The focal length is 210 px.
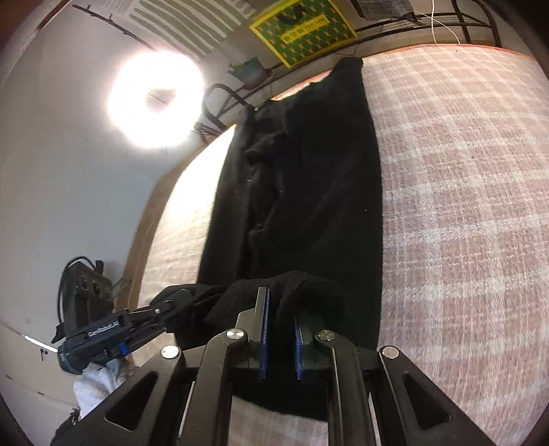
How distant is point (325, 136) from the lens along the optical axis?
19.3 centimetres

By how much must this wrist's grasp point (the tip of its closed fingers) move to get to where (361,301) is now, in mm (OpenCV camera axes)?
(56, 5, -3)

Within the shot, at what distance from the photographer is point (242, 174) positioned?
0.27 m

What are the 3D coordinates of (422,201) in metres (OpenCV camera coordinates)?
(0.110, -0.027, 0.128)

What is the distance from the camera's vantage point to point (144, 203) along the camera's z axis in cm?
222.4

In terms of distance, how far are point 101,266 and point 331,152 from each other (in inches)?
95.76

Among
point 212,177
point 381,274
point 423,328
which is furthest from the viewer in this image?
point 212,177

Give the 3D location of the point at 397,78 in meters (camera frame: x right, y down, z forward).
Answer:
(0.162, -0.210, 0.184)

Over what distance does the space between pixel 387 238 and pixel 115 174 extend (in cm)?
269.6

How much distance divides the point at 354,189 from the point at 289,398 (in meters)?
0.17

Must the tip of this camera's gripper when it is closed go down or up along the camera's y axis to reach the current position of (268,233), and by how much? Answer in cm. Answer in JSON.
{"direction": "up", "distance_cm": 4.0}

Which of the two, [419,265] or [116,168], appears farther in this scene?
[116,168]

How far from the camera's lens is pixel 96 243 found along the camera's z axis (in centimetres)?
173.3

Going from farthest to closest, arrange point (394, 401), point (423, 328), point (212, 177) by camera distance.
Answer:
1. point (212, 177)
2. point (423, 328)
3. point (394, 401)

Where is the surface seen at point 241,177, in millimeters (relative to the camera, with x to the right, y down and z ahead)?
(-43, -79, 269)

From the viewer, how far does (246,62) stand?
29.70 inches

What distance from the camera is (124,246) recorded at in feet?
6.67

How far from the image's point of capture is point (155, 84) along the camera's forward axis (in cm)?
44.9

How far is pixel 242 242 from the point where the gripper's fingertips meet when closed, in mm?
95

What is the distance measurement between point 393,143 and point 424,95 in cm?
8.9

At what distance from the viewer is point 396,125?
0.17 m

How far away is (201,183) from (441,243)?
455 millimetres

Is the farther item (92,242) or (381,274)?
(92,242)

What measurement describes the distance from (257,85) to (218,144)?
605 mm

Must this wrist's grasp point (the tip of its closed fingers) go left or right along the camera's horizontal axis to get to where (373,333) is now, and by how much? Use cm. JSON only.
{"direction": "right", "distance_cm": 6.3}

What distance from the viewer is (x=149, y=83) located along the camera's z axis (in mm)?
437
